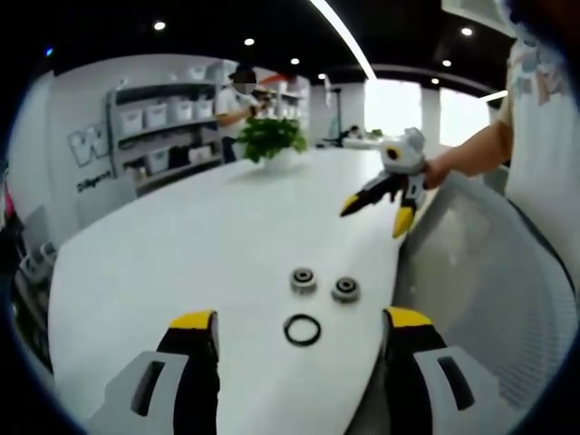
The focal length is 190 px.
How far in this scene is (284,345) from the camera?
20.2cm

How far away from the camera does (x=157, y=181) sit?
1.947 meters

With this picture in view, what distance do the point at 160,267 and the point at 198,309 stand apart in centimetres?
16.7

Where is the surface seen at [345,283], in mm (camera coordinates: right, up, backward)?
(73, -89, -266)

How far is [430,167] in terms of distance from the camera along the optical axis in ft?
0.948

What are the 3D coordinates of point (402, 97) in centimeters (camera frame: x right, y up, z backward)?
(266.9, 311.6, -351.6)

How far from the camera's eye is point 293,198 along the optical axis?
0.634 metres

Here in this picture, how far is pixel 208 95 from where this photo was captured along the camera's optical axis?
2.173 meters

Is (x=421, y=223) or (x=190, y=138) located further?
(x=190, y=138)

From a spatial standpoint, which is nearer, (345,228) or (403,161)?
(403,161)

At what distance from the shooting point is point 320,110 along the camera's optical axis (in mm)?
4387

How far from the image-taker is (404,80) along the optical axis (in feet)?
10.729

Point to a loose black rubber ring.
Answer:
[303, 330]

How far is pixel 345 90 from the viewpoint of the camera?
4140 millimetres

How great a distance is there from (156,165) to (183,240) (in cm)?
203.6

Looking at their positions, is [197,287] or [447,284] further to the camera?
[197,287]

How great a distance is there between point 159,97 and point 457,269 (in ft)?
9.659

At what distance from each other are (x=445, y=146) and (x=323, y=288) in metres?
5.258
